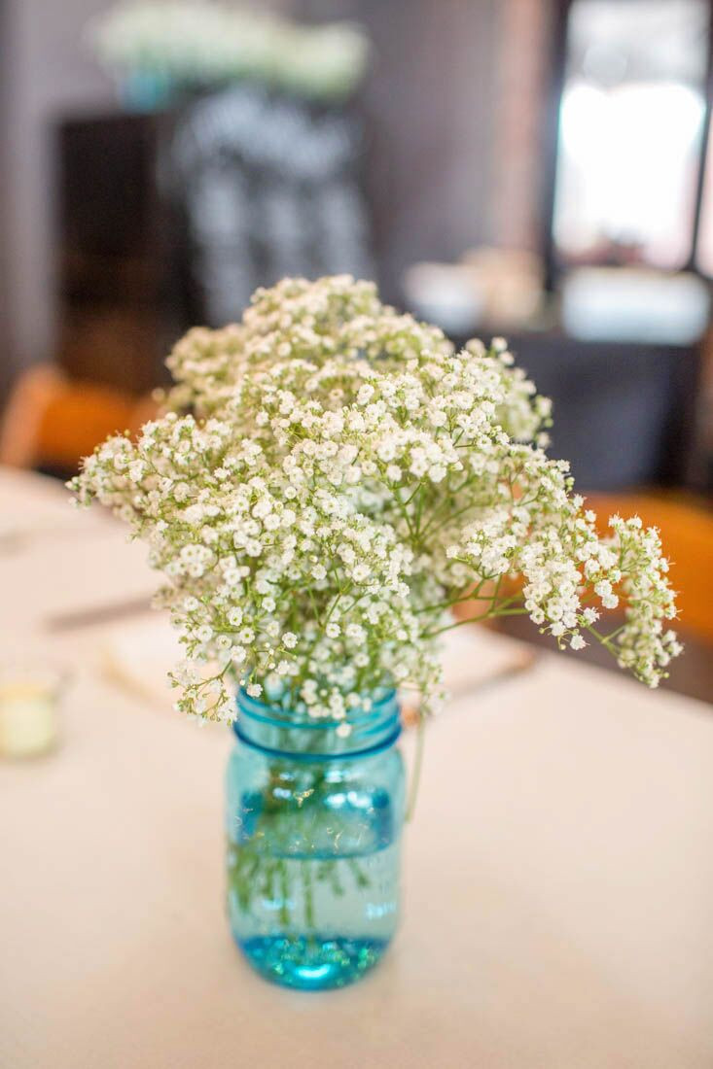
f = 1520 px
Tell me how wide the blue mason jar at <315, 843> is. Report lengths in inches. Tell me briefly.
The blue mason jar at <315, 843> measures 3.1 in across.
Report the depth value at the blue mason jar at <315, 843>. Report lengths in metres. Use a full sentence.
The blue mason jar at <315, 843> has a depth from the camera of 0.679 m.
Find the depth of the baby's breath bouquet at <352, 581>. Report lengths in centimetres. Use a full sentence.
Measured from the camera, the baby's breath bouquet at <352, 581> is 62.5 cm away.
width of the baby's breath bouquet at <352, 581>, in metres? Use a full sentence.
In reality, the baby's breath bouquet at <352, 581> is 0.265 m wide.
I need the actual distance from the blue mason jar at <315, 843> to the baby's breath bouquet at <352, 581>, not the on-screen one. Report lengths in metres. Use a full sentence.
The segment joining the blue mason jar at <315, 843> and the baby's breath bouquet at <352, 581> has a length of 0.131 m.
